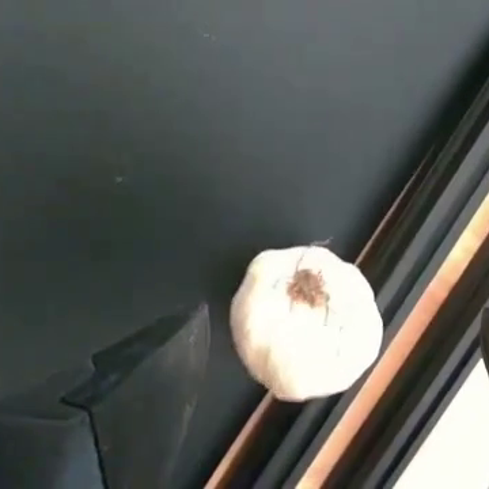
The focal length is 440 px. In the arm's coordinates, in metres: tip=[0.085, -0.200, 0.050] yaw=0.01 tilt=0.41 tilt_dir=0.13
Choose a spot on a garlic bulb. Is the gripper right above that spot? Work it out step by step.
Garlic bulb: pixel (307, 322)
Spot straight below the gripper: (324, 297)
Error right in the image ≈ -0.004 m
Error up in the image ≈ -0.007 m
Image right, in the arm's axes = (cos(yaw), sin(yaw)) = (cos(0.01), sin(0.01)) = (1.000, 0.010)
Image up, in the arm's axes = (-sin(yaw), cos(yaw)) = (-0.010, 1.000)
Move = error right * image right + error up * image up = -0.004 * (1.000, 0.010) + (-0.007) * (-0.010, 1.000) = (-0.004, -0.007) m
New position = tip + move = (0.085, -0.200) + (-0.004, -0.007) = (0.081, -0.207) m
Distance to move = sqrt((-0.004)^2 + (-0.007)^2) = 0.008 m
Lined up (within 0.02 m)? 0.008 < 0.02, so yes
